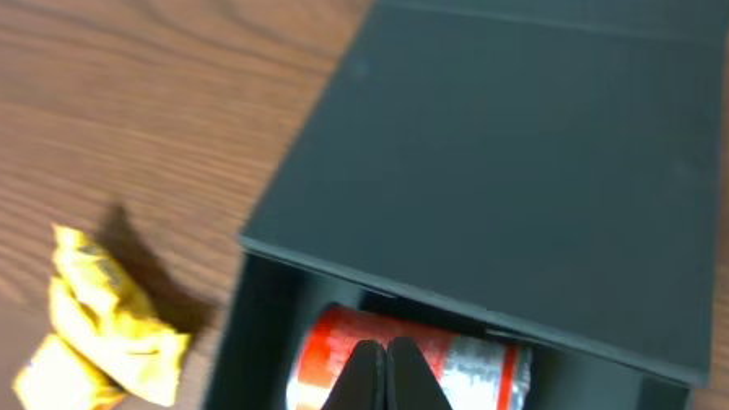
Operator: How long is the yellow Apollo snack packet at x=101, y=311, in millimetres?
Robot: Roughly 112 mm.
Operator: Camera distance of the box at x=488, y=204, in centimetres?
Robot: Around 23.9 cm.
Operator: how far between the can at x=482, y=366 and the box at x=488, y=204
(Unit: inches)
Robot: Roughly 2.8 in in a straight line.
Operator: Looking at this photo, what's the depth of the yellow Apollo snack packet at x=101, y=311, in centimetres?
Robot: Its depth is about 32.0 cm.
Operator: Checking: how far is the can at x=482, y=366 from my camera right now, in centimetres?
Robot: Maybe 22.4 cm.
